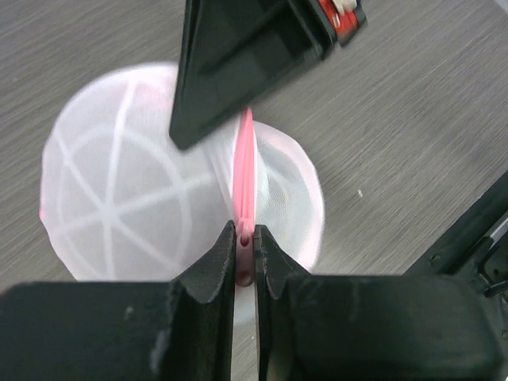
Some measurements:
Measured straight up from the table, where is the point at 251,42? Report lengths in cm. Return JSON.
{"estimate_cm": 21.7}
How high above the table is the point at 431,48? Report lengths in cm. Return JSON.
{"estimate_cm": 0.0}
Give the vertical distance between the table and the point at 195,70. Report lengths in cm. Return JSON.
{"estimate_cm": 20.3}
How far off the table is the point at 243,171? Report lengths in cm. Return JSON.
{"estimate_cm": 19.1}
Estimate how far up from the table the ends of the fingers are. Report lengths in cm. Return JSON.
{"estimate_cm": 18.3}
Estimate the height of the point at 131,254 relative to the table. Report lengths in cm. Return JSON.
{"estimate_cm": 14.6}
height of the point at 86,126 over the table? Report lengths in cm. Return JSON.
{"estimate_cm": 16.5}
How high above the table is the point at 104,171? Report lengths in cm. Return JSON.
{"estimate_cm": 16.0}
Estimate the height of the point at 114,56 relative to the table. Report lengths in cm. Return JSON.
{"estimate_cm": 0.0}
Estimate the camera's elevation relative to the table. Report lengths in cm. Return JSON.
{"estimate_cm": 33.2}
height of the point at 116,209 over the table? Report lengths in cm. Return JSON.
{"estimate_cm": 15.4}
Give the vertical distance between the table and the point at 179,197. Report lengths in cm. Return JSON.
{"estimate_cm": 16.6}
